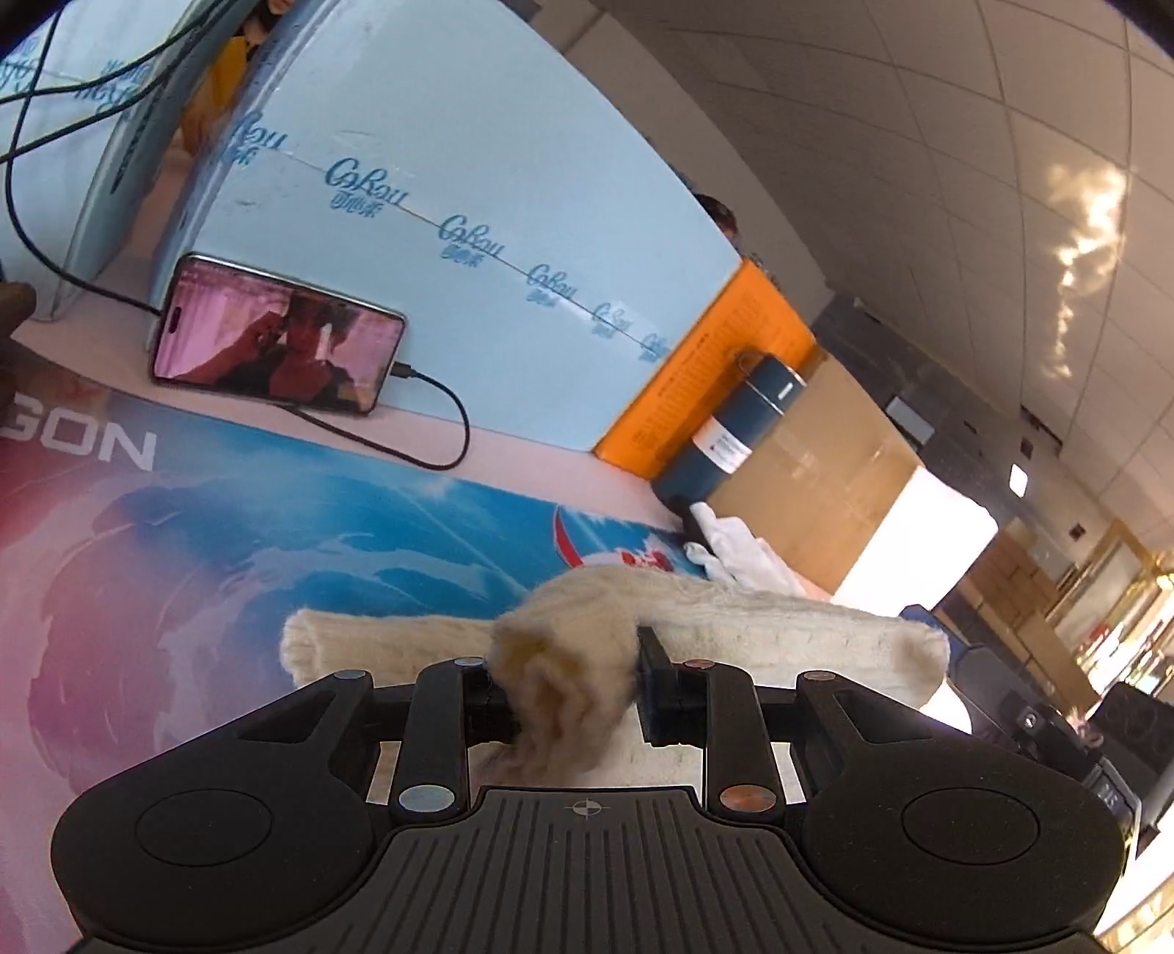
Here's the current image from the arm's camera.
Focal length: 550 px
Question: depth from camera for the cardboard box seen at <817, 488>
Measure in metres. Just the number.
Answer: 0.764

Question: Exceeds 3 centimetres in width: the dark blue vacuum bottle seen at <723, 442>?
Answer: yes

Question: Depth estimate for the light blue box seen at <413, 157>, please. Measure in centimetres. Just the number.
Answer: 25.7

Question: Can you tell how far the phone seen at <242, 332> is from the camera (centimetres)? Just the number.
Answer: 25.3

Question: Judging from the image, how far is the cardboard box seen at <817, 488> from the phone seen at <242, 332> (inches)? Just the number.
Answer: 29.2

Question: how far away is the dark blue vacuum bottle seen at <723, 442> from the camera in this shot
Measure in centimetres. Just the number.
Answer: 62.2

